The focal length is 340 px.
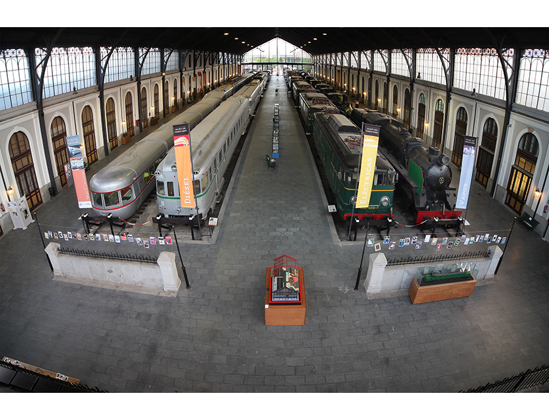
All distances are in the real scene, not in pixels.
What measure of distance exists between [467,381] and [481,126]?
1711 centimetres

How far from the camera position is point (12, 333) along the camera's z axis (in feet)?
35.3

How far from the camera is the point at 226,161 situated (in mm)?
21922

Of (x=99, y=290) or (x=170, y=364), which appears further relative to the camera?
(x=99, y=290)

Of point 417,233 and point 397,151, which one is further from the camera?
point 397,151

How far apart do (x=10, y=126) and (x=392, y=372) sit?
18.8m

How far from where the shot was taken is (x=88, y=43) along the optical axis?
22594 mm

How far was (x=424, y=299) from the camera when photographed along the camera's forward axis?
1191cm

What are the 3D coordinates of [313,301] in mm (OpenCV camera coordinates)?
(1385, 3235, 12023)

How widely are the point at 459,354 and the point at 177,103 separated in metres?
44.2

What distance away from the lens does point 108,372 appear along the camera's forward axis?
9531 millimetres

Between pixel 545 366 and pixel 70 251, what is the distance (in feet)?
50.8

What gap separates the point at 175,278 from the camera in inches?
482

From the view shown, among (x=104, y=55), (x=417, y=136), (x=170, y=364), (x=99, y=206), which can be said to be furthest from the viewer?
(x=417, y=136)

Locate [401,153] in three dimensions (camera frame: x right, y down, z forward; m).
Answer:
(6.92, -3.11, 18.67)

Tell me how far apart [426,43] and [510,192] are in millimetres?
14955

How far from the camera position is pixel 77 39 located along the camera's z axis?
832 inches

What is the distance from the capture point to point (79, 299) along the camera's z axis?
39.7 feet

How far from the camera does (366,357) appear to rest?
9984 mm

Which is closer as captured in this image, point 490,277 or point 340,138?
point 490,277

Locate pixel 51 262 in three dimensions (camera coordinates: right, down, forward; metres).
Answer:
(-8.46, 2.01, 12.95)

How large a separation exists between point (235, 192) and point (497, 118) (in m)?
15.7

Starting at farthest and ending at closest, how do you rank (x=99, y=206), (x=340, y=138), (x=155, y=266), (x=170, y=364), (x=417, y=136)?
(x=417, y=136)
(x=340, y=138)
(x=99, y=206)
(x=155, y=266)
(x=170, y=364)
